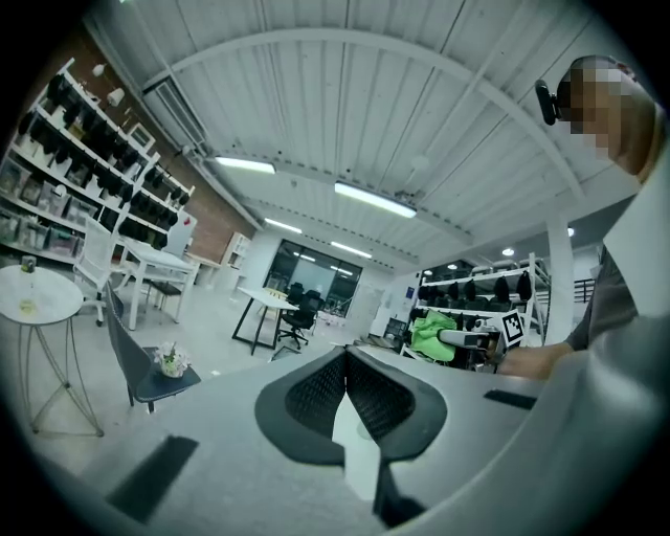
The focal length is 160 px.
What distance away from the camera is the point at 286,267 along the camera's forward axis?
15.461 feet

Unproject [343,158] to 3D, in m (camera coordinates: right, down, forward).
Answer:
(0.025, -1.538, 1.980)

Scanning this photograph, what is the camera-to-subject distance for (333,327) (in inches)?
189.17

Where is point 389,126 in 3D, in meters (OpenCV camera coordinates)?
(0.505, -1.495, 1.306)

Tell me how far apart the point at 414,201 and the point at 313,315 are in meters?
2.71

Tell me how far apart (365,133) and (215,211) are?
427.5 cm

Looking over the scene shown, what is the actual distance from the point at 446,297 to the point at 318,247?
11.844 feet

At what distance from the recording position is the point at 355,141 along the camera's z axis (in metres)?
1.65

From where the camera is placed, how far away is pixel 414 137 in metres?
1.33

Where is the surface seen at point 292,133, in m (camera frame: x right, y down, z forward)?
(-0.678, -1.839, 1.737)

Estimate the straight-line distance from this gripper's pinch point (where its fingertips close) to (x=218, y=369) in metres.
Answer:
1.93

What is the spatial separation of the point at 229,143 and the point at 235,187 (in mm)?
1967

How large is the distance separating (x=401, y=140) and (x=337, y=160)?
0.96m

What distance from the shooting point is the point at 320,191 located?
2.93 m

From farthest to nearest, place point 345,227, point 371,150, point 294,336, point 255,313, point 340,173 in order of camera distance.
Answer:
point 345,227 > point 255,313 > point 294,336 > point 340,173 > point 371,150

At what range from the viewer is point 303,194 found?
10.590 feet

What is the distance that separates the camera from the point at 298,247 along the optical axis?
15.736 feet

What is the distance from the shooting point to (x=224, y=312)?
2.69m

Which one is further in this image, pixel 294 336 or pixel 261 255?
pixel 261 255

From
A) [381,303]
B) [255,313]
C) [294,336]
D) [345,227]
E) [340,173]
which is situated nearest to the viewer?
[340,173]

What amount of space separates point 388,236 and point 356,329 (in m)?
3.00

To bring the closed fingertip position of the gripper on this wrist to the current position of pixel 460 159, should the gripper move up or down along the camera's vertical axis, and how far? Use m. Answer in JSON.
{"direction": "up", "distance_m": 1.257}

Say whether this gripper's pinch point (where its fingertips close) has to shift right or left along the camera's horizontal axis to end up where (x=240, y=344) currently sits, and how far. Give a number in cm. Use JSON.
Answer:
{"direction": "left", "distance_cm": 142.9}

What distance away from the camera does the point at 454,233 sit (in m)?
2.38

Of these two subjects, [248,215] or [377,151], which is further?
[248,215]

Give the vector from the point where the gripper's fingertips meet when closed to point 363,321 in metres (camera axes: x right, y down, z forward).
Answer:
(0.678, 1.678, 4.720)

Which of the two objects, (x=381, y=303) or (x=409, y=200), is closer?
(x=409, y=200)
